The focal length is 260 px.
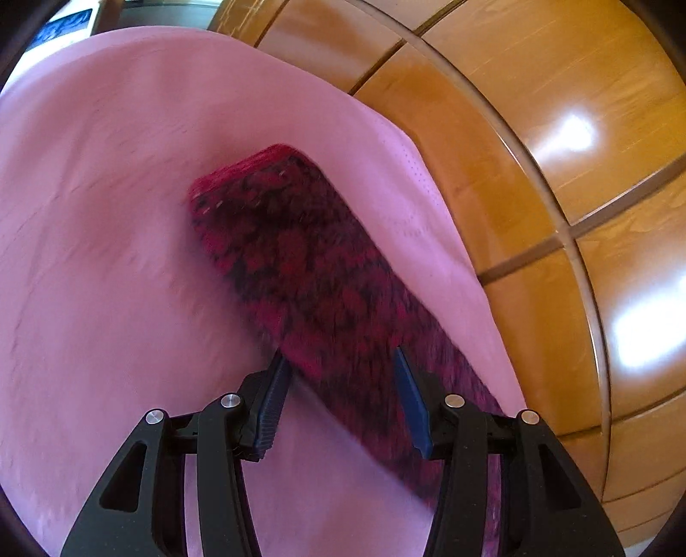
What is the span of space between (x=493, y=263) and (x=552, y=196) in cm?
13.5

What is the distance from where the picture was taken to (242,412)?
72 mm

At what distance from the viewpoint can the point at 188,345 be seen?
9.2cm

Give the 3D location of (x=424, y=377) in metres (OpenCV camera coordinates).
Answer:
(0.031, 0.035, 0.091)

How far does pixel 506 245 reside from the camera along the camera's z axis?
320mm

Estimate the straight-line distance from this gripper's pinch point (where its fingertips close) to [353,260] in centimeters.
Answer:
5.6

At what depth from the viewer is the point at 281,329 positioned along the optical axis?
11.5 centimetres

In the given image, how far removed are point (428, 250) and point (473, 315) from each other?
91 mm

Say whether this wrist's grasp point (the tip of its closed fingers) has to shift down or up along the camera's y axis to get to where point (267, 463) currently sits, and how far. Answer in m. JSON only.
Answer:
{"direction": "down", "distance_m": 0.042}

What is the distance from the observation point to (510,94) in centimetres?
23.0

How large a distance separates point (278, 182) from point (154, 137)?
0.278 feet

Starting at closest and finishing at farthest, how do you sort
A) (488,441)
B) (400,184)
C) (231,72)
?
1. (488,441)
2. (231,72)
3. (400,184)

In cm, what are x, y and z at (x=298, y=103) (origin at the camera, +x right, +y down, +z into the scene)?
(-4.1, -17.5, 21.4)

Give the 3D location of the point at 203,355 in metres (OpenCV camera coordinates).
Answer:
(-0.056, 0.029, 0.095)

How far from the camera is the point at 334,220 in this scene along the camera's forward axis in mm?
161

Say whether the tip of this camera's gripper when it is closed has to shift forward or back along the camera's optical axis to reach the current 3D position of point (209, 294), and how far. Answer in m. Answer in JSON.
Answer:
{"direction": "back", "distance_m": 0.025}

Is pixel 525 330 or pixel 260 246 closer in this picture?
pixel 260 246

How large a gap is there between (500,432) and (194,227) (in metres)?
0.15

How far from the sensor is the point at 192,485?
68 millimetres

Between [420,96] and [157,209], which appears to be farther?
[420,96]

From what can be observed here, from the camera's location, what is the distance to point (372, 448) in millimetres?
123

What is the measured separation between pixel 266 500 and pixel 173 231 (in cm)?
12.7

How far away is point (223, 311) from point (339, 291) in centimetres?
6.3

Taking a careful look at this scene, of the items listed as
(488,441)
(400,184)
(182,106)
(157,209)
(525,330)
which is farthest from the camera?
(525,330)

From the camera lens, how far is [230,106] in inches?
6.17

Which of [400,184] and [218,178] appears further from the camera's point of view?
[400,184]

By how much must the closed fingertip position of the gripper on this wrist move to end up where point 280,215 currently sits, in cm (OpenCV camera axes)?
(-3.2, -7.1, 0.6)
